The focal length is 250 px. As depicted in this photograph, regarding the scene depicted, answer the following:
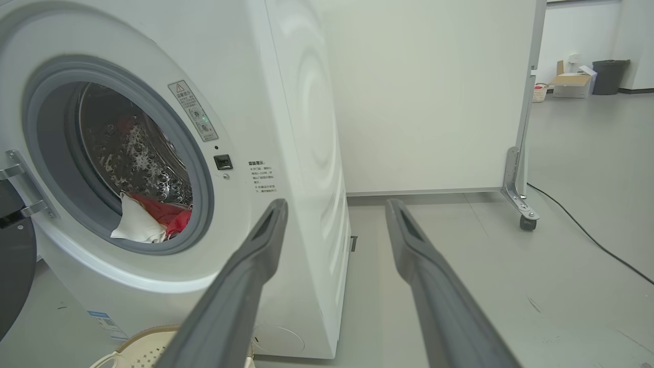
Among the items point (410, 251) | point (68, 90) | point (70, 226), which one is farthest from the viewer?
point (70, 226)

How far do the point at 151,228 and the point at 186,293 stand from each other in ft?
0.416

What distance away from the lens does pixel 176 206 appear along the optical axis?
19.08 inches

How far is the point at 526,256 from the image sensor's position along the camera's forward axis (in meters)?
0.639

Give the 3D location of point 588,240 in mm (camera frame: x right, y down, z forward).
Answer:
(702, 154, 641)

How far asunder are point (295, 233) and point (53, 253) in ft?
1.558

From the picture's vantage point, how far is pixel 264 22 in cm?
25.8

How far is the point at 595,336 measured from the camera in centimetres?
43.4

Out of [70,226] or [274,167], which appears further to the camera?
[70,226]

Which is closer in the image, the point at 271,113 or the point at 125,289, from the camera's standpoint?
the point at 271,113

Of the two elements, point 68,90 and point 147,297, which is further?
point 147,297

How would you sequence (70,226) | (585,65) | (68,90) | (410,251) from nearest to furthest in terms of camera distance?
(410,251) < (68,90) < (70,226) < (585,65)

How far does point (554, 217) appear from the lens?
744 mm

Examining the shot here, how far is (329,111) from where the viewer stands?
0.546 metres

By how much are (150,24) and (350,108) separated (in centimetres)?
61.7

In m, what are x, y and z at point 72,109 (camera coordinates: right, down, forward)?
(-0.384, -0.112, 0.363)

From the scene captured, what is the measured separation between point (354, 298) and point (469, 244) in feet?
1.221

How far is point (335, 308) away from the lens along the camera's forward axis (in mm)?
494

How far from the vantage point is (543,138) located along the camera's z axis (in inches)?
51.78

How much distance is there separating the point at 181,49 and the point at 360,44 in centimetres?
58.2

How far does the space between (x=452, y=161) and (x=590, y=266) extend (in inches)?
17.05

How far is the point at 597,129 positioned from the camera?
1.311 meters

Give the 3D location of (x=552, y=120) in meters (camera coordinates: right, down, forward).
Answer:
(1.440, -0.399, 1.546)
